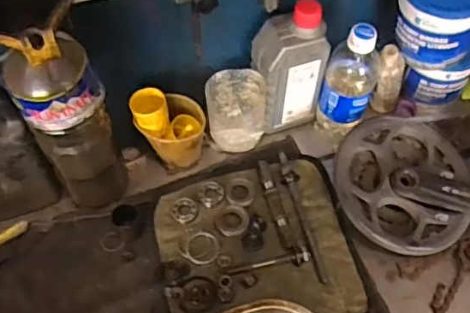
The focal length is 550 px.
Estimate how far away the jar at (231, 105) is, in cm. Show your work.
Edges: (235, 69), (235, 153)
True span ≈ 10.5 cm
Span in pixels = 153 - 69 = 84 px
Depth = focal length * true span / span in pixels = 550 * 10.5 / 84 = 68.8 cm
